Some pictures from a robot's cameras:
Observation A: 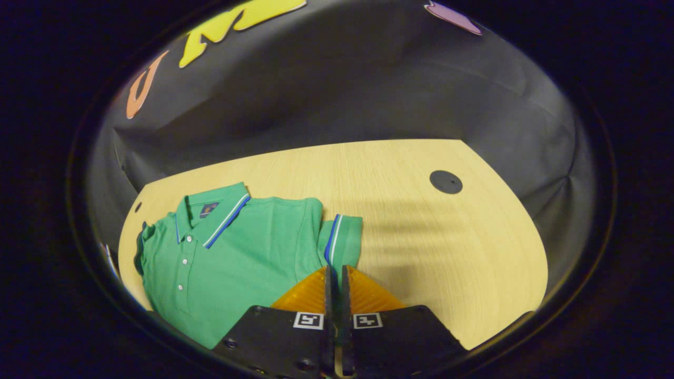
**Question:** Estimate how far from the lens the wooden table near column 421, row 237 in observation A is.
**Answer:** ~15.5 cm

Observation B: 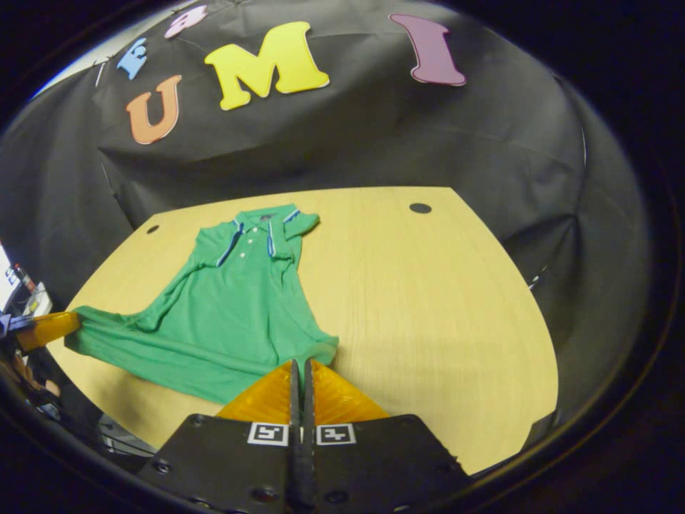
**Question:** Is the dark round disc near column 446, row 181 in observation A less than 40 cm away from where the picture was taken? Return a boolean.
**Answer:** true

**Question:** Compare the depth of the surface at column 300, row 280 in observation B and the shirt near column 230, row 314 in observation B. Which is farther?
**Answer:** the surface at column 300, row 280 in observation B

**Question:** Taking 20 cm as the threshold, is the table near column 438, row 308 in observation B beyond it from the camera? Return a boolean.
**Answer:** true

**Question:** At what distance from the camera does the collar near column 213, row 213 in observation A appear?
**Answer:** ~18.4 cm

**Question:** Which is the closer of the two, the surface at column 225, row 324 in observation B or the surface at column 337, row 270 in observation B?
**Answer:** the surface at column 225, row 324 in observation B

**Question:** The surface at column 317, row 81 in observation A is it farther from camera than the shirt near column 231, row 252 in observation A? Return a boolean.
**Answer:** true

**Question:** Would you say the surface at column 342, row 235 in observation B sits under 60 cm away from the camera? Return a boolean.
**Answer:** true

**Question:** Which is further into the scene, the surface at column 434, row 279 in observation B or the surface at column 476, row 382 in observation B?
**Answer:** the surface at column 434, row 279 in observation B

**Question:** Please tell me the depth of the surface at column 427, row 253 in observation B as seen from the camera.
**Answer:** ~39.3 cm

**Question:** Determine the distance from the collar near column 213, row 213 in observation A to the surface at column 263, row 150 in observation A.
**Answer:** ~21.8 cm

